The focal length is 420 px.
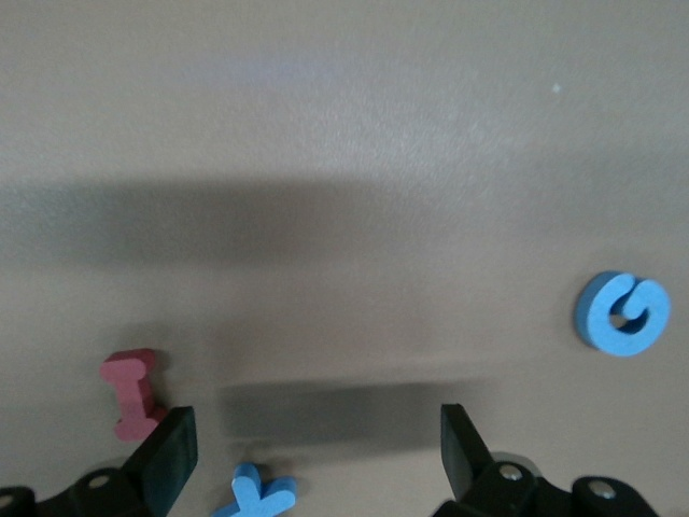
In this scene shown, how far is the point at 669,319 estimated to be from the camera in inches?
6.48

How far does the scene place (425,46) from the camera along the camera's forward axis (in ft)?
0.459

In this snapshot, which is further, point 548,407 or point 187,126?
point 548,407

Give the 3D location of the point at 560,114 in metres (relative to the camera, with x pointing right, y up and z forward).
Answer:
(0.076, 0.052, 0.147)

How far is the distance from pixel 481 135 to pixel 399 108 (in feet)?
0.101

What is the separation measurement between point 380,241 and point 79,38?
0.118 metres

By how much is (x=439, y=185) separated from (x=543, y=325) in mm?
69

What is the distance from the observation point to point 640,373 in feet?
0.551

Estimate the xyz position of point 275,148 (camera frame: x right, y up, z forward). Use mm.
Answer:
(-25, 38, 142)

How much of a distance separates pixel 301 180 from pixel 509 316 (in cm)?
9.3

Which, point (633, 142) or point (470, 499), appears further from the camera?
point (633, 142)

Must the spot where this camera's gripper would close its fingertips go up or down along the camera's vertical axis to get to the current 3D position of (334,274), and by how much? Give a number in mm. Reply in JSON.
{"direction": "up", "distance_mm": 55}

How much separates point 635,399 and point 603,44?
5.44 inches

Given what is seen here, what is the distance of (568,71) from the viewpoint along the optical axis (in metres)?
0.145

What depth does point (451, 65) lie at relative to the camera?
142 mm

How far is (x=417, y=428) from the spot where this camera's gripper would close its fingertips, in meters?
0.039

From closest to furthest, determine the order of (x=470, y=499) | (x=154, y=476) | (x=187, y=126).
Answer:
1. (x=470, y=499)
2. (x=154, y=476)
3. (x=187, y=126)

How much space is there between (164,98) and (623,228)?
172 mm

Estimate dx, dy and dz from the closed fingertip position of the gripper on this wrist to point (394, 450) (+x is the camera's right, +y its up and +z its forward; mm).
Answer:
(30, -17, 3)

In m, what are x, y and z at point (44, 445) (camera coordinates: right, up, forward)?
(-0.114, -0.070, 0.156)

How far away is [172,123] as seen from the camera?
0.138 m

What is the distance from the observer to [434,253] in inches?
6.02

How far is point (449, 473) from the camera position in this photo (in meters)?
0.137

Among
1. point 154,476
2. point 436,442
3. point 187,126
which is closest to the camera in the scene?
point 154,476

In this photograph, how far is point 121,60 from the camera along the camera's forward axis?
0.134 m

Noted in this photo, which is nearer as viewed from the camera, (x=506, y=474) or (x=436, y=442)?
(x=506, y=474)

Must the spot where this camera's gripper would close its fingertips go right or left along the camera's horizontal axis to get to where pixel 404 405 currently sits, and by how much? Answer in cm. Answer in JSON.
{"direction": "right", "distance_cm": 3.3}
